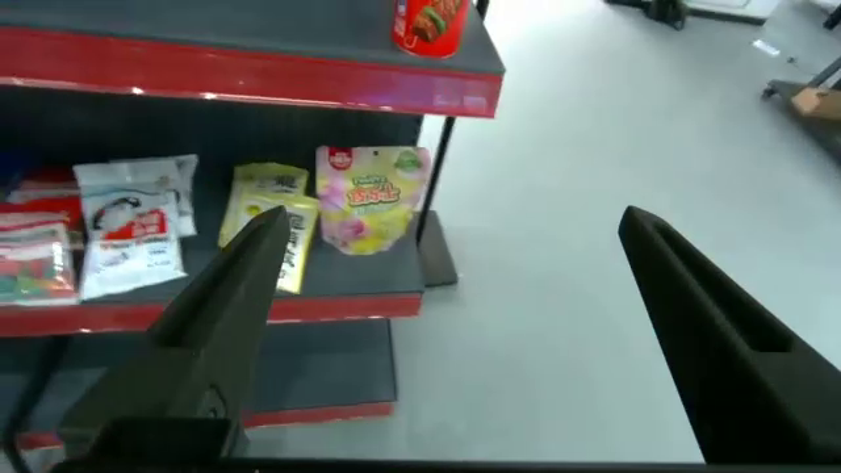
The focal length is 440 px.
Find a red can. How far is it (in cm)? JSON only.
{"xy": [415, 24], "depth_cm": 37.8}
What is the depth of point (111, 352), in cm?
96.5
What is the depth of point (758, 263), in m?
1.858
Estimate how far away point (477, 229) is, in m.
1.562
